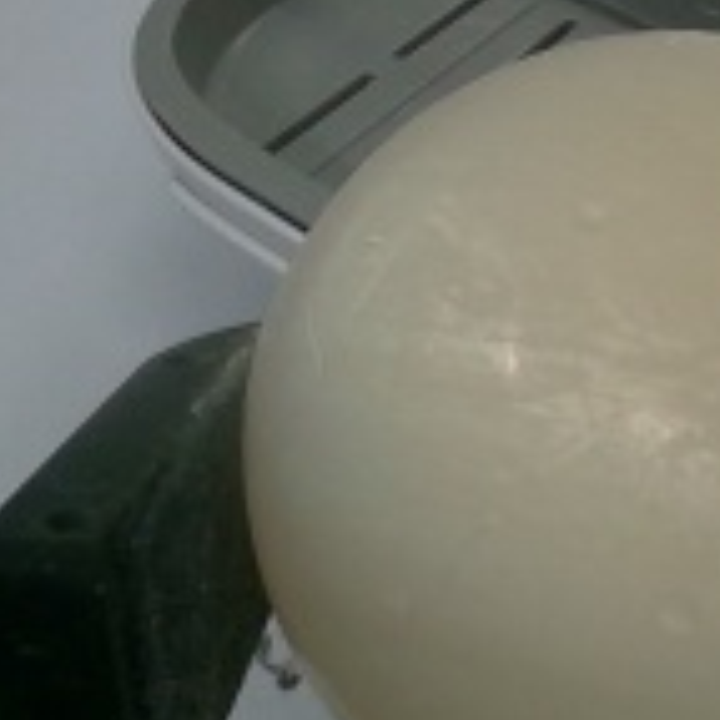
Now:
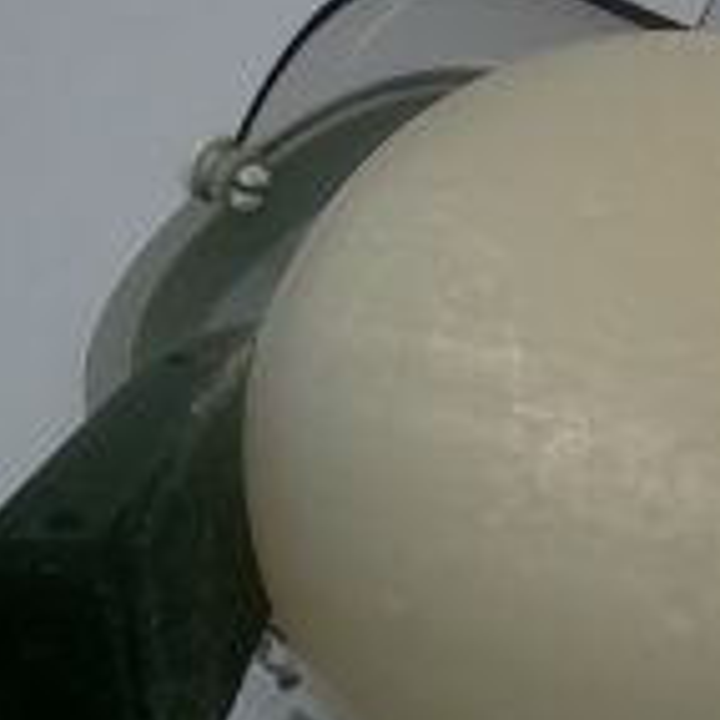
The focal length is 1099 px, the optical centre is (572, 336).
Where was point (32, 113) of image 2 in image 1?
out of view
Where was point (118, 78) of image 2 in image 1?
out of view
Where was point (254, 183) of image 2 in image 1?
out of view
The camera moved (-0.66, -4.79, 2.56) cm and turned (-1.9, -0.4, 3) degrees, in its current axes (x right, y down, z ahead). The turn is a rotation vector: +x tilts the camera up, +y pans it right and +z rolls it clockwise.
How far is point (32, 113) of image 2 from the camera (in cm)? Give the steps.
In image 1: out of view, so can't triangulate
Depth by eye ≈ 22.1 cm
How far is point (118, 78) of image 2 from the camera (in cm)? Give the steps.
In image 1: out of view, so can't triangulate
Depth by eye ≈ 22.0 cm
